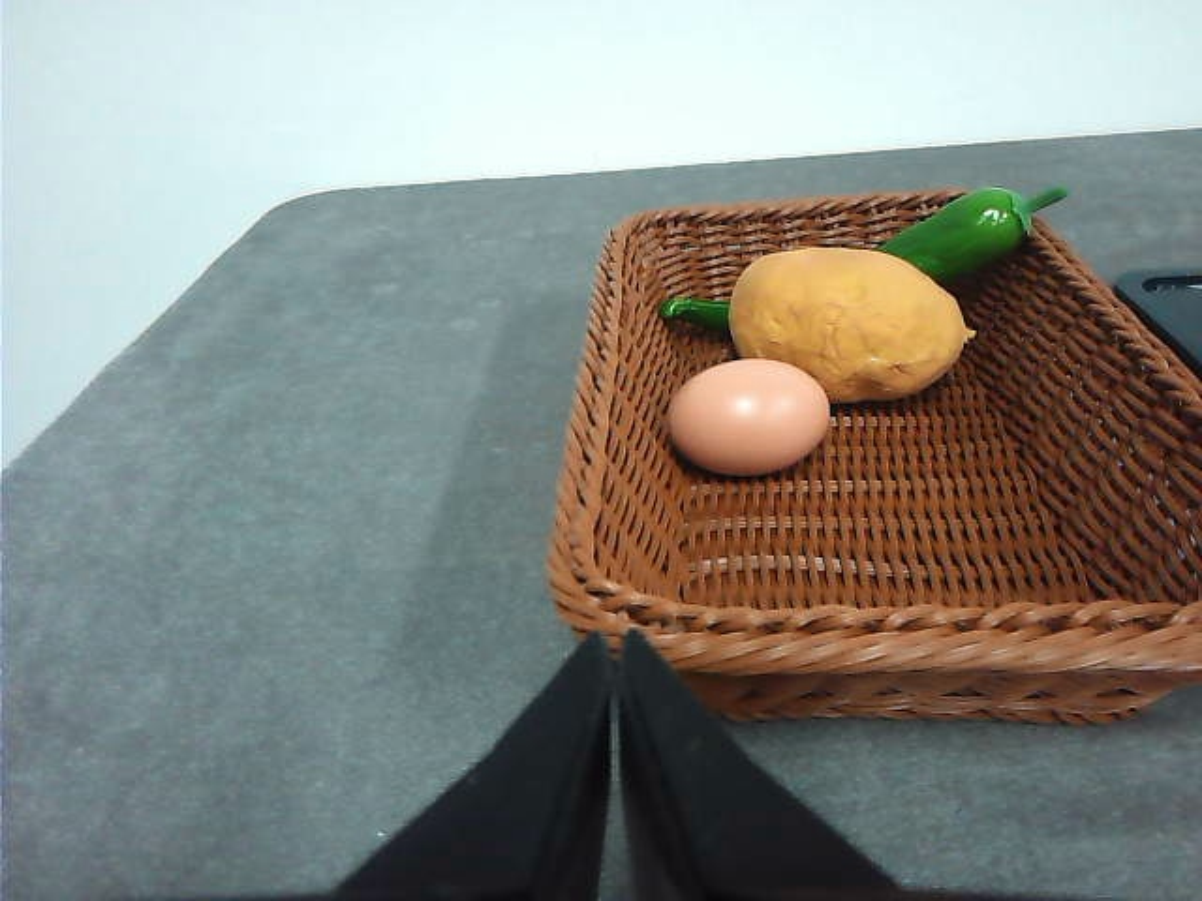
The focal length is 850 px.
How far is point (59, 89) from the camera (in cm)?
64.6
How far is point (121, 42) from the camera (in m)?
0.636
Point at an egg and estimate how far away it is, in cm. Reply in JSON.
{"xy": [748, 415], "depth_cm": 30.2}
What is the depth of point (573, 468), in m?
0.251
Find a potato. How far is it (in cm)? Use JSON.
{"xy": [847, 323], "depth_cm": 32.4}
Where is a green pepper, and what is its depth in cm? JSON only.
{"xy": [958, 228], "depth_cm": 36.7}
